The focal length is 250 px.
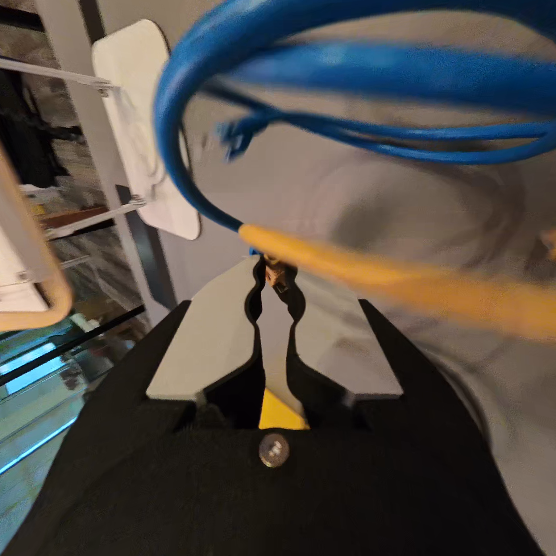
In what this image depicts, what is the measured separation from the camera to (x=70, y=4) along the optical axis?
0.305 meters

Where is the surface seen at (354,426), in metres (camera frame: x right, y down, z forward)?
(0.019, 0.036, 0.060)

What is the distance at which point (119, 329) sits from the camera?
3.707m

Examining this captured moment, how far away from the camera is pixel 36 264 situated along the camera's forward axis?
9.29 inches

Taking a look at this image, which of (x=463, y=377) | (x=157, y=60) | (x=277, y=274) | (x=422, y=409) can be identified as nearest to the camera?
(x=422, y=409)

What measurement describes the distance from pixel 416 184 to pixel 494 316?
0.483 ft

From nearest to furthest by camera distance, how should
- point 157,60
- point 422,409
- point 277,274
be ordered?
point 422,409, point 277,274, point 157,60

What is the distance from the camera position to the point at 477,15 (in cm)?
11.7

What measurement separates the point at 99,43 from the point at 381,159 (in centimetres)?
37.0

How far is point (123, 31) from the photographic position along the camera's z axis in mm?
262

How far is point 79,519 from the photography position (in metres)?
0.041

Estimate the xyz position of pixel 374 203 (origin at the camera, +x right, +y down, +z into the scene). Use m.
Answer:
(0.071, -0.054, 0.182)

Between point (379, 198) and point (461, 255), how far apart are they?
0.065 metres

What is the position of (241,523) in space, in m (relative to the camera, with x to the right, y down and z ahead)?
(-0.006, 0.040, 0.040)

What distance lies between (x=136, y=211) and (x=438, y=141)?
0.448 metres

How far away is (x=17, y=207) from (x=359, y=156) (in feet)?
0.949

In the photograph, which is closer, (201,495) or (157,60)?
(201,495)

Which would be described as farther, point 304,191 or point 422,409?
point 304,191

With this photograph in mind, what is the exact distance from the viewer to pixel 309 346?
75mm

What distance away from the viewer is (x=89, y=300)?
3602mm

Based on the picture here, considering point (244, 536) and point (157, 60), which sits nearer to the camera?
point (244, 536)

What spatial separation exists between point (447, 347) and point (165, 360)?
0.206 metres

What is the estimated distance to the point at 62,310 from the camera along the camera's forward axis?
27.7 centimetres
